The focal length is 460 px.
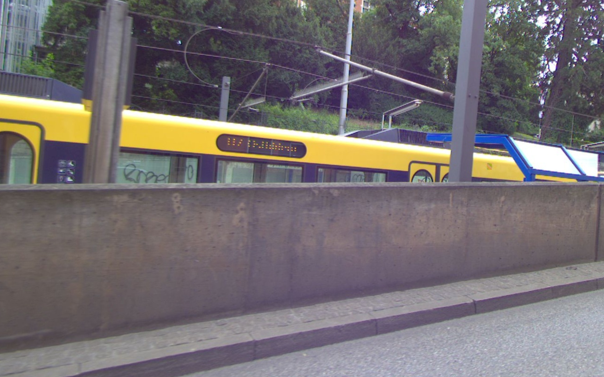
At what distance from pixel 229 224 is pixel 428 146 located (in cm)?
585

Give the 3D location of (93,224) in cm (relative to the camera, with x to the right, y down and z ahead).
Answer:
(-148, 24, 354)

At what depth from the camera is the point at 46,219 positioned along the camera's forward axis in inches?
134

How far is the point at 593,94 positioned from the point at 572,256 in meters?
35.9

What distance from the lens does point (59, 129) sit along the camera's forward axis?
20.6 feet

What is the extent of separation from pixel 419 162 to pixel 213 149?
3928 mm

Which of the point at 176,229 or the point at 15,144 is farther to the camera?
the point at 15,144

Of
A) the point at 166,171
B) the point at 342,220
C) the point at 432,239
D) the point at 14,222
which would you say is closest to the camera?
the point at 14,222

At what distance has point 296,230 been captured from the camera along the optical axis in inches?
166

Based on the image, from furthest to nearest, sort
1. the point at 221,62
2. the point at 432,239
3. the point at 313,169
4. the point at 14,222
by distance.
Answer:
the point at 221,62
the point at 313,169
the point at 432,239
the point at 14,222

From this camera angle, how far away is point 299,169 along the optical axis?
7584 millimetres

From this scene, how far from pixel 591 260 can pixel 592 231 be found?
0.39m

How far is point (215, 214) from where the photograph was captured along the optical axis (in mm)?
3866

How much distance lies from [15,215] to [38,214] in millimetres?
128

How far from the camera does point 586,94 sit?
117ft

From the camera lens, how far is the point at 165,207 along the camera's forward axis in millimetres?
3715

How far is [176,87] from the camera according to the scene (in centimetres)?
2384

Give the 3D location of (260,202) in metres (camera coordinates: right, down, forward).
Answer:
(-0.34, 0.11, 4.05)

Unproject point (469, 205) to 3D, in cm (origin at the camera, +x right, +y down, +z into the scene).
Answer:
(191, 19, 507)

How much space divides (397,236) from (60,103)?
4.65m

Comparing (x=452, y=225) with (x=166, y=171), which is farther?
(x=166, y=171)

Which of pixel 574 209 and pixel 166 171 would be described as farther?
pixel 166 171

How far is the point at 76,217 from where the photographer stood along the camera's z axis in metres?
3.48
